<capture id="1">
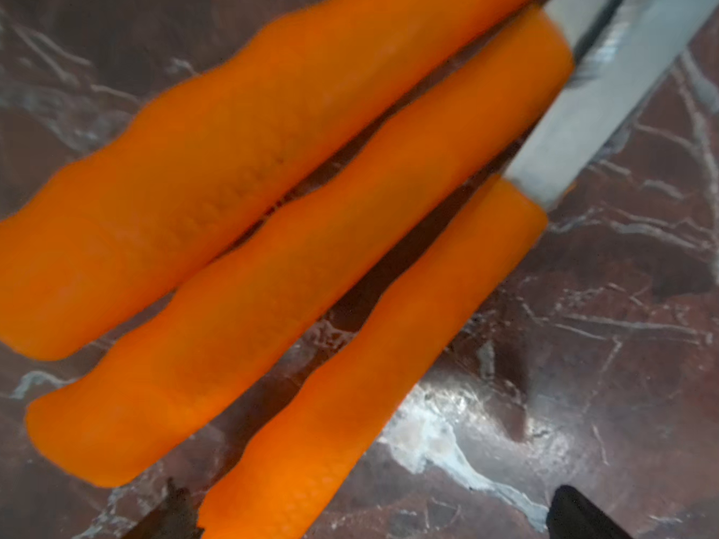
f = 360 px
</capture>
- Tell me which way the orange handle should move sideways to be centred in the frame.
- Right
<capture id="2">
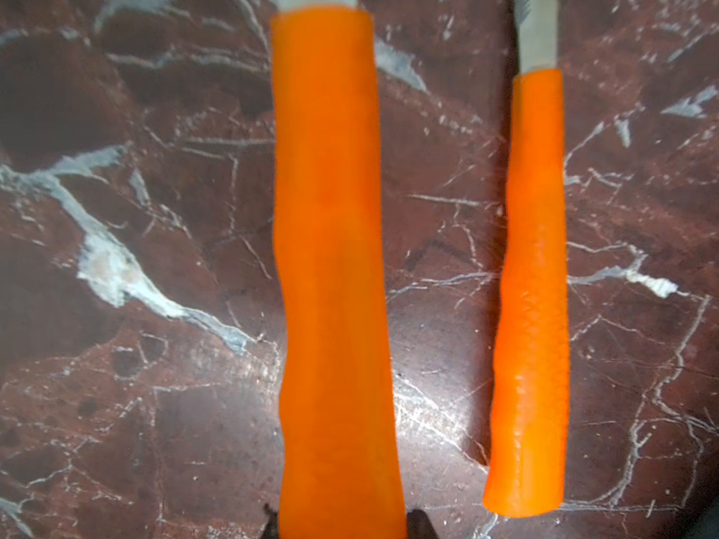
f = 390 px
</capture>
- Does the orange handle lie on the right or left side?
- Right
